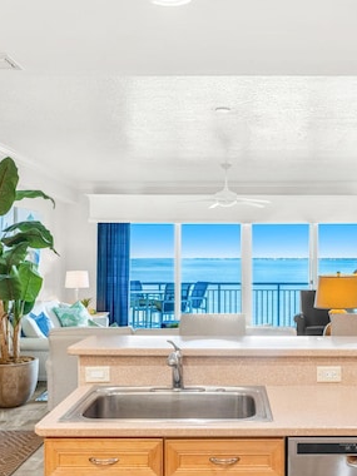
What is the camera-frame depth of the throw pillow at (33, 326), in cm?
580.1
